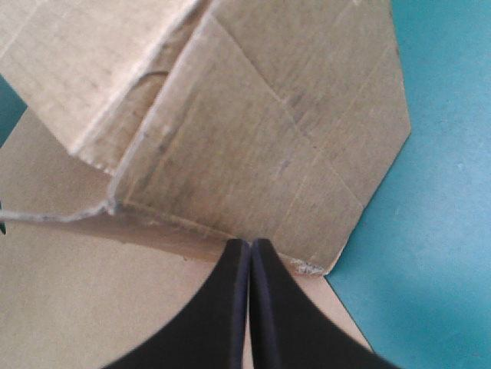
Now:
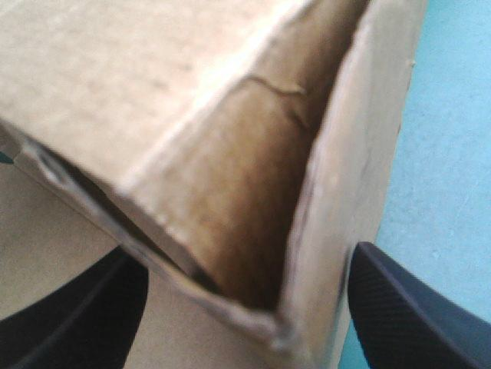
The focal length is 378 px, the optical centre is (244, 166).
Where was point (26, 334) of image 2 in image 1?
on the gripper
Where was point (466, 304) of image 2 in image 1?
[476, 219]
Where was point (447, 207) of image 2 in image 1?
[478, 127]
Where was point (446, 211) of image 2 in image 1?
[475, 130]
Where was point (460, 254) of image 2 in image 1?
[481, 172]
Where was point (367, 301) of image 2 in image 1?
on the gripper
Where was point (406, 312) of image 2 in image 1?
on the gripper
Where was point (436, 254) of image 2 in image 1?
[456, 172]
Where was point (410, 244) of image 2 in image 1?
[432, 162]
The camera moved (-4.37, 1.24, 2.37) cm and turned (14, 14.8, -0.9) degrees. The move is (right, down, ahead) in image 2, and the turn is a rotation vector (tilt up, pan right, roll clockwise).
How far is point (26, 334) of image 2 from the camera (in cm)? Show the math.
In image 1: it moves with the camera, so can't triangulate
Depth: about 6.8 cm
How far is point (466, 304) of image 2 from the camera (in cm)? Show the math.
In image 1: (476, 219)
Lens distortion: small
Corrected for the turn = (476, 219) rotated by (-14, -14.8, 0.9) degrees = (366, 310)
Disparity in x = 366 - 466 = -100 px
Pixels from centre = 366 - 244 = 122 px
Depth = (focal length * move right - pixels from centre * move ahead) / disparity = (378 * (-4.37) - 122 * 2.37) / (-100) = (-1651.86 - 289.14) / (-100) = -1941 / (-100) = 19.4 cm
